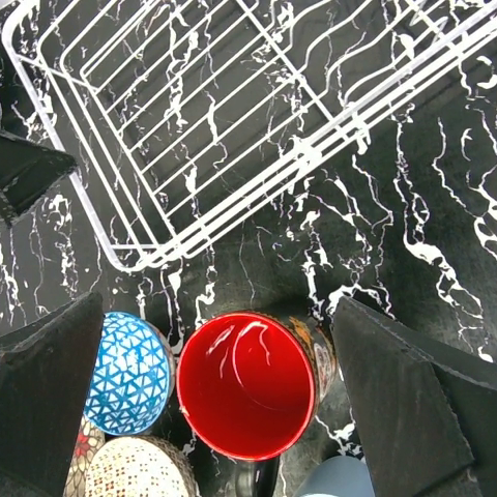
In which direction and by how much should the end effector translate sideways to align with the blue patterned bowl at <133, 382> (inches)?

Approximately 3.2in to the left.

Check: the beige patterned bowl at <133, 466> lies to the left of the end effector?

Yes.

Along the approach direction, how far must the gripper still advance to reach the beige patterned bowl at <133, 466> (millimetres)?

7mm ahead.

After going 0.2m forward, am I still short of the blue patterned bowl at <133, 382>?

No.

